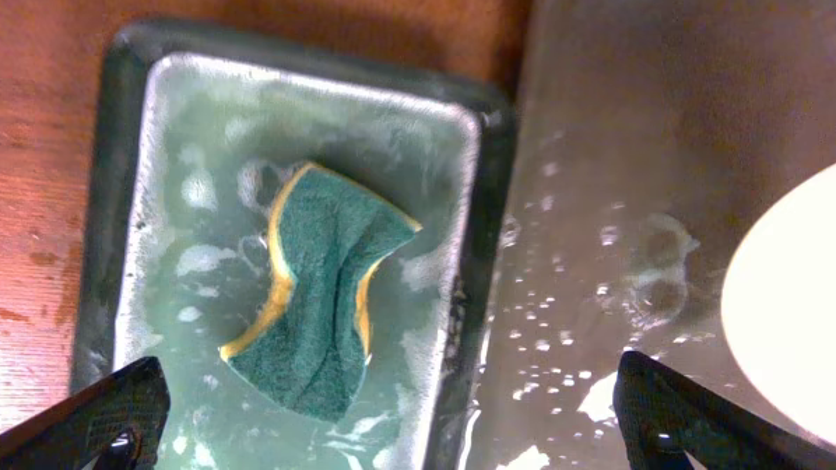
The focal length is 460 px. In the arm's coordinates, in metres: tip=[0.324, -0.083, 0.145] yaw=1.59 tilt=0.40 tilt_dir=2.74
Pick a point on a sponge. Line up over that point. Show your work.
Sponge: at (339, 227)
Where the gripper would land: (347, 263)
Offset right in the image ≈ -0.005 m
Offset up in the image ≈ 0.018 m
Image right, in the arm's axes = (cos(yaw), sin(yaw)) = (cos(1.59), sin(1.59)) = (-0.019, 1.000)
Image up, in the arm's axes = (-sin(yaw), cos(yaw)) = (-1.000, -0.019)
Move = offset right × image right + offset up × image up = -0.005 × (-0.019, 1.000) + 0.018 × (-1.000, -0.019) = (-0.018, -0.005) m
Goal = tip + move = (0.324, -0.083) + (-0.018, -0.005) = (0.306, -0.088) m
Length of the move = √((-0.018)² + (-0.005)²) = 0.019 m
Lined up before moving (within 0.02 m)? 0.019 < 0.02, so yes
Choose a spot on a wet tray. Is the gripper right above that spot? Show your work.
Wet tray: at (229, 105)
Where the gripper would land: (347, 263)
Offset right in the image ≈ -0.058 m
Offset up in the image ≈ 0.079 m
Image right, in the arm's axes = (cos(yaw), sin(yaw)) = (cos(1.59), sin(1.59)) = (-0.019, 1.000)
Image up, in the arm's axes = (-sin(yaw), cos(yaw)) = (-1.000, -0.019)
Move = offset right × image right + offset up × image up = -0.058 × (-0.019, 1.000) + 0.079 × (-1.000, -0.019) = (-0.078, -0.060) m
Goal = tip + move = (0.324, -0.083) + (-0.078, -0.060) = (0.246, -0.143) m
Length of the move = √((-0.078)² + (-0.060)²) = 0.098 m
Lined up (within 0.02 m)? 0.098 ≥ 0.02, so no
